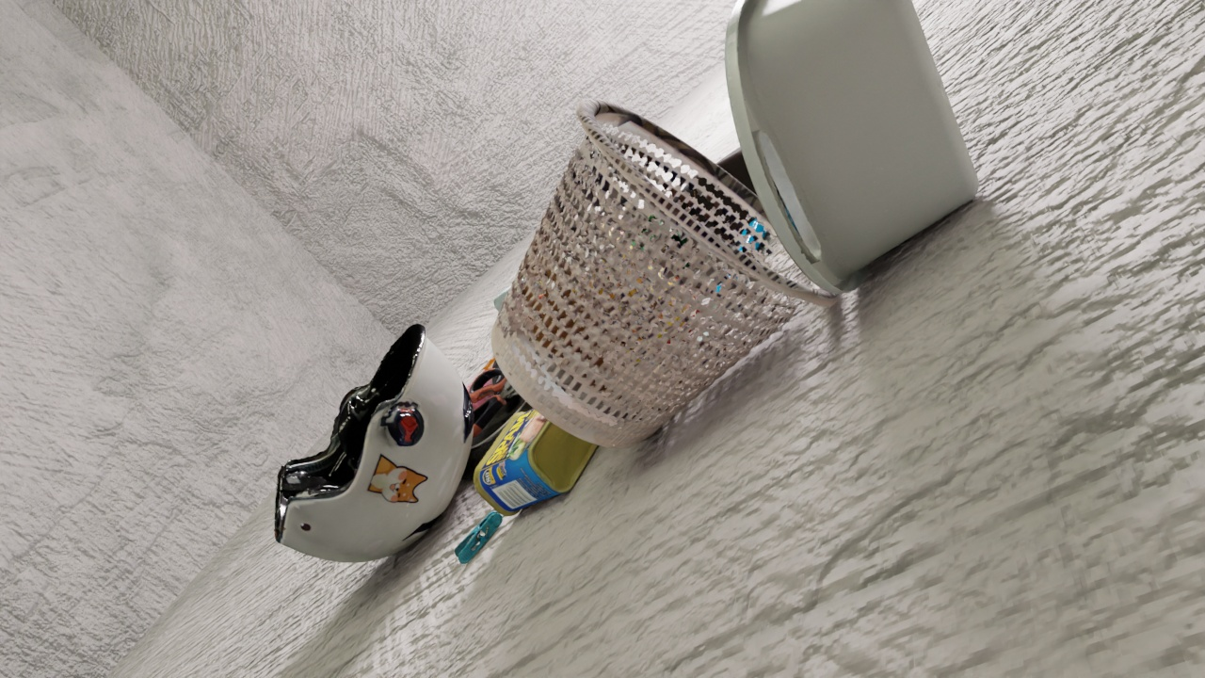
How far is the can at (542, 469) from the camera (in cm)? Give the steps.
Edge pixels: (555, 426), (499, 513)
Physical size ~ 9.1 cm
Size in pixels = sqrt((555 - 499)**2 + (513 - 426)**2) = 103 px
Focal length ~ 860 px
Distance from the camera = focal length * physical size / size in pixels = 860 * 9.1 / 103 = 76.0 cm
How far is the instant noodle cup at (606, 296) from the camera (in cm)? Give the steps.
Edge pixels: (517, 286), (719, 286)
Physical size ~ 18.7 cm
Size in pixels = 719 - 517 = 202 px
Distance from the camera = focal length * physical size / size in pixels = 860 * 18.7 / 202 = 79.6 cm
